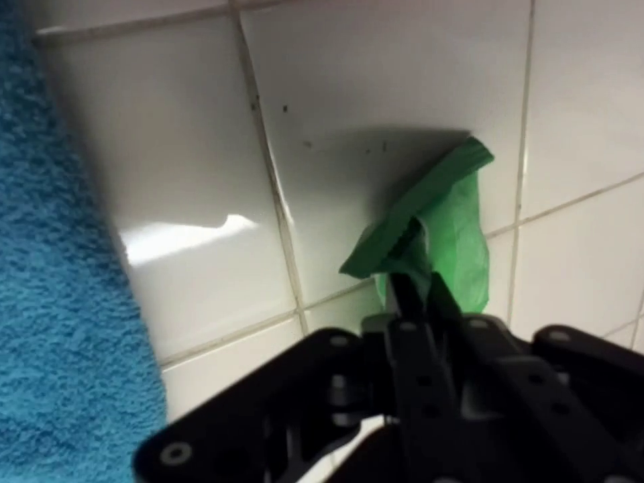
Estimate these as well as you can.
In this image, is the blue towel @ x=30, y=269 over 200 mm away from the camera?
Nope.

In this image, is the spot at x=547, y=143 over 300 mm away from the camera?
Nope.

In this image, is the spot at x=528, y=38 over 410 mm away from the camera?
Nope.

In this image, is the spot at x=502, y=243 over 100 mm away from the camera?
Yep.

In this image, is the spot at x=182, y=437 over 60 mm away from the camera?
Yep.

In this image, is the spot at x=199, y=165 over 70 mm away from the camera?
Yep.

